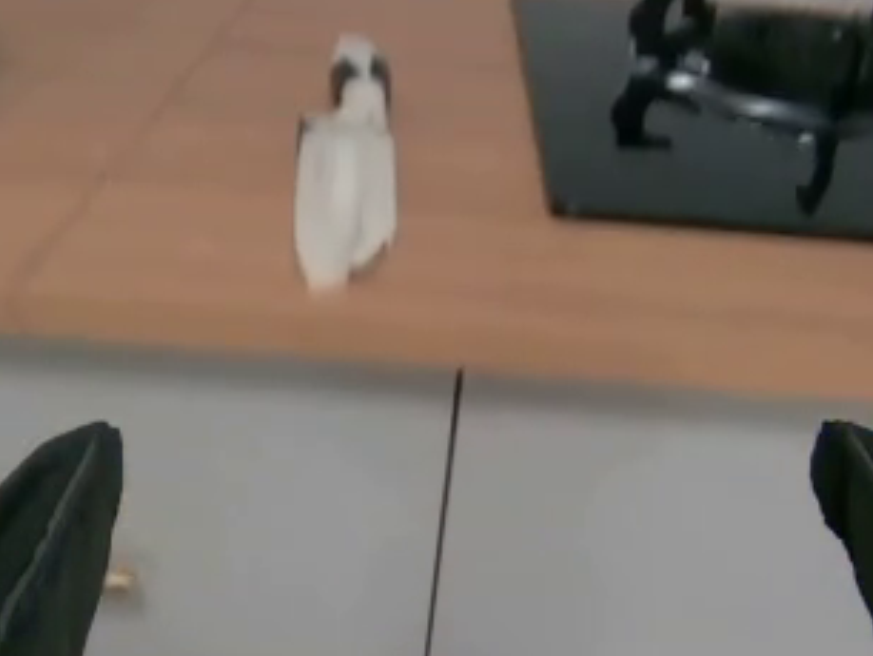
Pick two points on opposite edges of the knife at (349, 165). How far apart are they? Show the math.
Real size ≈ 4.0 cm
Opposite edges: (298, 165), (395, 165)
Size in pixels = 395 - 298 = 97 px
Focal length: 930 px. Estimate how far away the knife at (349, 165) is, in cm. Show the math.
Distance from the camera = focal length * real size / size in pixels = 930 * 4.0 / 97 = 38.4 cm
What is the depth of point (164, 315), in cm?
33.4
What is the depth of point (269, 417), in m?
0.390
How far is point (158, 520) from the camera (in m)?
0.437
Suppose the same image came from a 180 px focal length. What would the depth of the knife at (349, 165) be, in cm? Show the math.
Distance from the camera = focal length * real size / size in pixels = 180 * 4.0 / 97 = 7.4 cm
